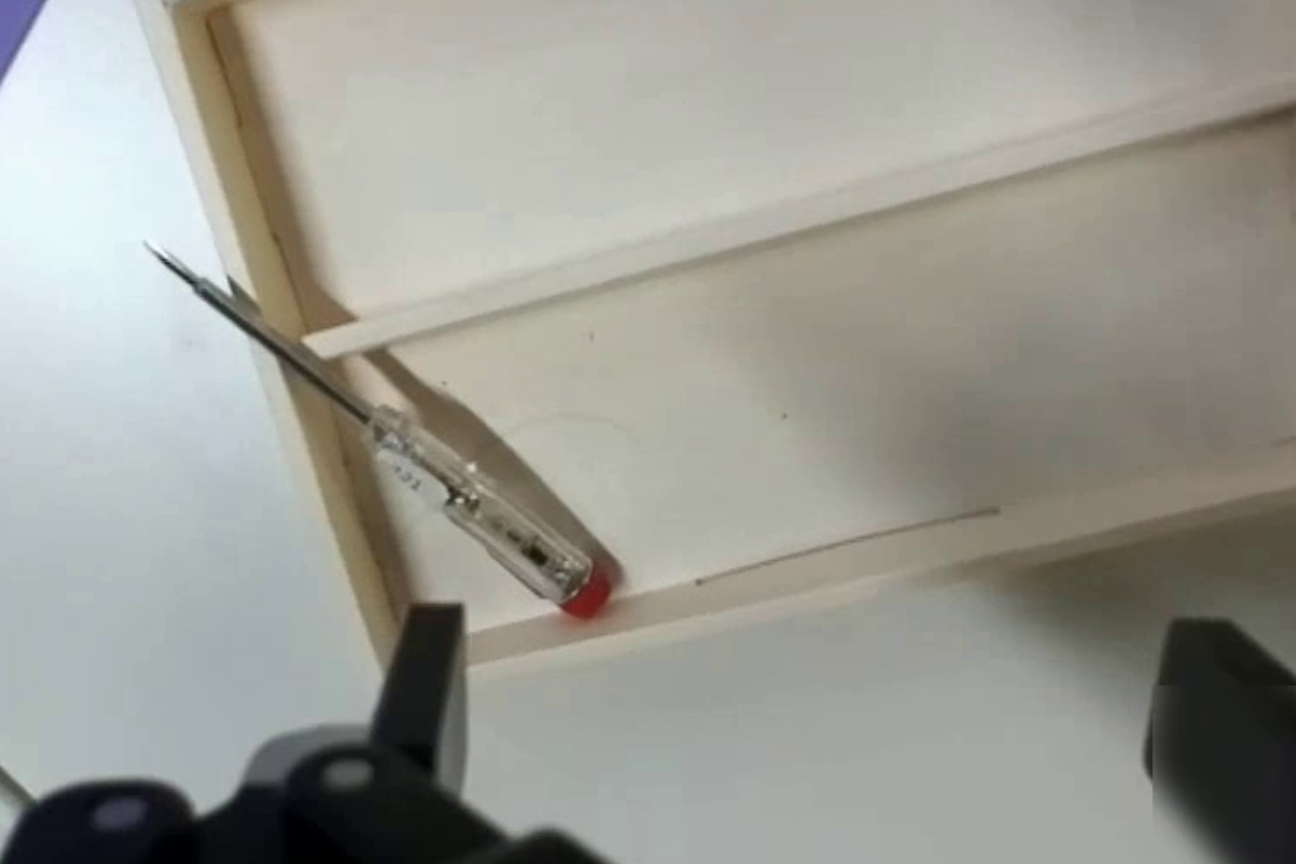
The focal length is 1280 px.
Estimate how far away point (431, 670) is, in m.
0.14
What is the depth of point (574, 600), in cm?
32.9
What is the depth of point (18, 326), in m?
0.33
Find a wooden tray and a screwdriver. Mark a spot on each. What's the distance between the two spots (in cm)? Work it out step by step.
Wooden tray: at (908, 219), depth ~ 31.5 cm
Screwdriver: at (418, 459), depth ~ 31.1 cm
Offset across the image ~ 13.3 cm
Depth offset = 31.5 - 31.1 = 0.4 cm
Total distance = sqrt(offset across the image**2 + depth offset**2) = sqrt(13.3**2 + 0.4**2) = 13.3 cm
